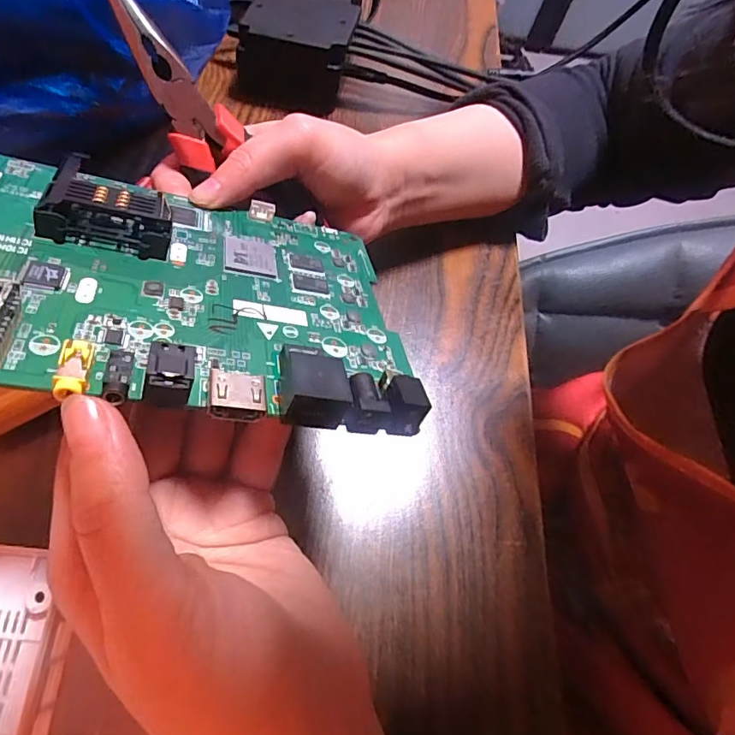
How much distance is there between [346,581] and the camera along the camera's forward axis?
8.56 inches

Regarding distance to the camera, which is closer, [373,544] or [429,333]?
[373,544]

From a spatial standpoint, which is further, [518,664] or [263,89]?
[263,89]

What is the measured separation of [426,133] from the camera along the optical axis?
0.842 feet

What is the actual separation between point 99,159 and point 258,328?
0.21m

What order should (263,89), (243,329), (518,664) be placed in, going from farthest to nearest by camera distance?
(263,89)
(518,664)
(243,329)

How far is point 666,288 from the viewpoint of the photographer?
1.801ft

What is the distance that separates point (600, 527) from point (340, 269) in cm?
29.4

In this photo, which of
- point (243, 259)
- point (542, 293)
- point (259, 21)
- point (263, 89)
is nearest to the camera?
point (243, 259)

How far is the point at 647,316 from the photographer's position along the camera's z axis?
553mm

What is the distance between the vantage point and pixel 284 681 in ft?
0.38

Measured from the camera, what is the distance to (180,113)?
0.18m

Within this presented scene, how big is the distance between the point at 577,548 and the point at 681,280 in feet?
1.02

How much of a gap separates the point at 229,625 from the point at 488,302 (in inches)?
9.04

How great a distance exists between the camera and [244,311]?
15.6 centimetres

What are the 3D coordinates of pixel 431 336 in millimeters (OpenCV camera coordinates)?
(32, -19, 280)

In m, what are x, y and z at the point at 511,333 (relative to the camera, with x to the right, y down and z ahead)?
(0.075, -0.022, 0.289)

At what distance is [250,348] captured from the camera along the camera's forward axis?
14.6 centimetres

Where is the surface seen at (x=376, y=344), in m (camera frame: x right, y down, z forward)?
(0.001, -0.009, 0.173)

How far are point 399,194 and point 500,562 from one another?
6.72 inches

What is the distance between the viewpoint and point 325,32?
1.029ft

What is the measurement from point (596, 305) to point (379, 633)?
44.6 centimetres
